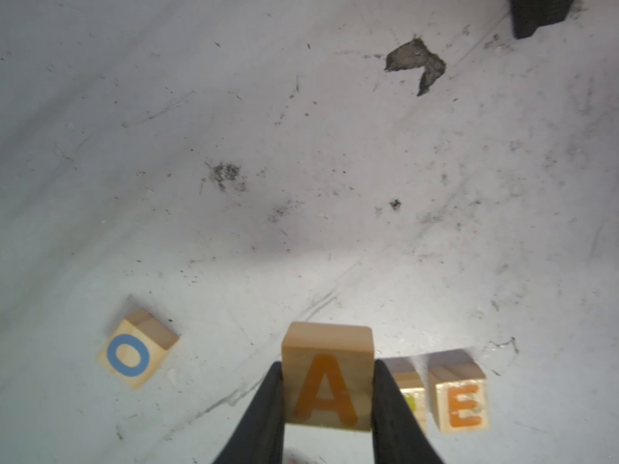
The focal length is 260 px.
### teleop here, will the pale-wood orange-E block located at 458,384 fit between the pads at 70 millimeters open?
Yep

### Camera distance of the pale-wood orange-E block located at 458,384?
14.7 centimeters

